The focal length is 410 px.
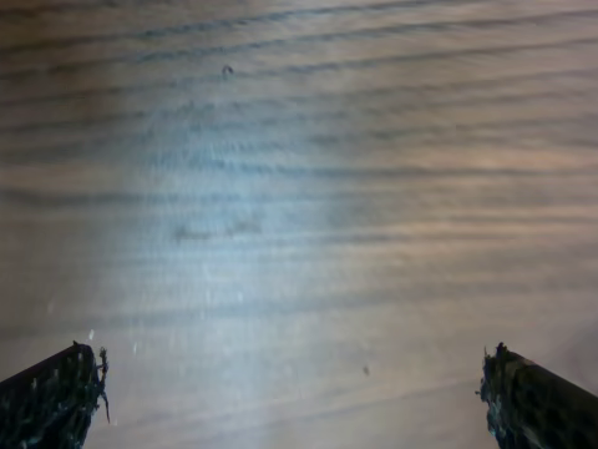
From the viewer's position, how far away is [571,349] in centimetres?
25.4

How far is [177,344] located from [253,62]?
13.2 cm

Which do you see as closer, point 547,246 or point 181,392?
point 547,246

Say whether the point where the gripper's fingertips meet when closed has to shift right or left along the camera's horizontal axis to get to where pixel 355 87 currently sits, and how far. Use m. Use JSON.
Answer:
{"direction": "right", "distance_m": 0.017}

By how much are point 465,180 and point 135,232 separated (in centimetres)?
11.7

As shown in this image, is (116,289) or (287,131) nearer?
(287,131)

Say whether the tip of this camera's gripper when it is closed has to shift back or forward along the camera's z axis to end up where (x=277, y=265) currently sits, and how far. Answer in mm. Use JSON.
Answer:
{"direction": "forward", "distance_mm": 64}

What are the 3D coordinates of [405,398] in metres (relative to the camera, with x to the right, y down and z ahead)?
(0.069, 0.113, 0.262)

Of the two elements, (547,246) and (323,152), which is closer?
(323,152)

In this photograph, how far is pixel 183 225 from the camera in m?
0.139

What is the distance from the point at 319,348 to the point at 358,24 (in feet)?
0.500

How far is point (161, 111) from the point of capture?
11.1cm

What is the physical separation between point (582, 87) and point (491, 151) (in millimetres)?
32

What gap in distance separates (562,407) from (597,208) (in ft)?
0.423

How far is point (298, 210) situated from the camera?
0.142 meters

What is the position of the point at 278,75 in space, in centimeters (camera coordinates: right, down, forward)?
(-0.6, -4.0, 11.0)

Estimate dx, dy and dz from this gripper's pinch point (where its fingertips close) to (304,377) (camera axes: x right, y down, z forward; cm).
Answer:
(0.4, 5.0, 12.7)

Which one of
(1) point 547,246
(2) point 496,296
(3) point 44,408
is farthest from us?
(2) point 496,296

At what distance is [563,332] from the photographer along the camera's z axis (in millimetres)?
235

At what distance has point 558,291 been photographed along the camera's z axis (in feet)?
0.674

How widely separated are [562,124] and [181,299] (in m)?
0.153

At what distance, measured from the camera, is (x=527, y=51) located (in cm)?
11.6

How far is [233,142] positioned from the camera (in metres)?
0.121

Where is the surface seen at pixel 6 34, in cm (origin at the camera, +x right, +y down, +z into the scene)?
(-6.8, -4.4, 9.3)

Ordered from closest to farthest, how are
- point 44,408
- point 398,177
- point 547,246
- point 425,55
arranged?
point 44,408
point 425,55
point 398,177
point 547,246

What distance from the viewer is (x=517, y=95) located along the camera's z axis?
12.5cm

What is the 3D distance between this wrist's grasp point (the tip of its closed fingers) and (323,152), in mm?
66
